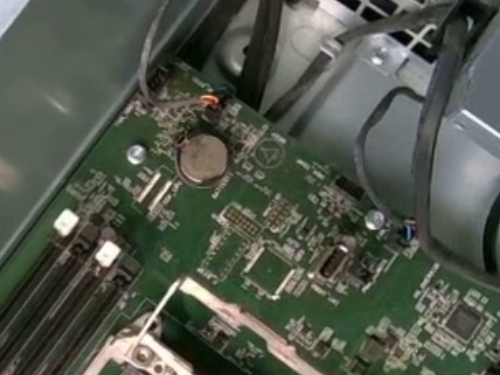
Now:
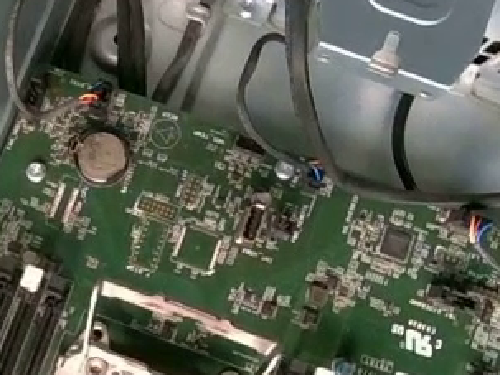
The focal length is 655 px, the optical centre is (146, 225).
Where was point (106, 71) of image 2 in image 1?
[226, 78]
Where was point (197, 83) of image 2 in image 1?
[310, 114]
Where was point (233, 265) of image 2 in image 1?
[299, 297]
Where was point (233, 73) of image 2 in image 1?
[349, 114]
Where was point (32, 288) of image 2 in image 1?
[105, 262]
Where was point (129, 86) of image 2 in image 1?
[245, 98]
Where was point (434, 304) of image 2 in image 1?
out of view
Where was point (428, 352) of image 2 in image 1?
out of view
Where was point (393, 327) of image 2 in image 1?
out of view
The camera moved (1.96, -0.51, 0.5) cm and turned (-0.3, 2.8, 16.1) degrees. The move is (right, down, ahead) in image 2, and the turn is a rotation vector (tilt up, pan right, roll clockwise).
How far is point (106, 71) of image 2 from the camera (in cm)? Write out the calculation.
Same point in image 1: (226, 78)
Lens distortion: small
Corrected for the turn = (226, 78) rotated by (0.3, -2.8, -16.1) degrees = (150, 63)
Parallax in x = 150 - 106 = 44 px
Pixels from centre = 150 - 146 = 4 px
Depth = (focal length · move right - pixels from centre · move ahead) / parallax = (655 · 1.96 - 4 · 0.5) / 44 = (1283.8 - 2) / 44 = 1281.8 / 44 = 29.1 cm
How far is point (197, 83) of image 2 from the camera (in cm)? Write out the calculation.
Same point in image 1: (310, 114)
Lens distortion: small
Corrected for the turn = (310, 114) rotated by (0.3, -2.8, -16.1) degrees = (240, 75)
Parallax in x = 240 - 197 = 43 px
Pixels from centre = 240 - 146 = 94 px
Depth = (focal length · move right - pixels from centre · move ahead) / parallax = (655 · 1.96 - 94 · 0.5) / 43 = (1283.8 - 47) / 43 = 1236.8 / 43 = 28.8 cm
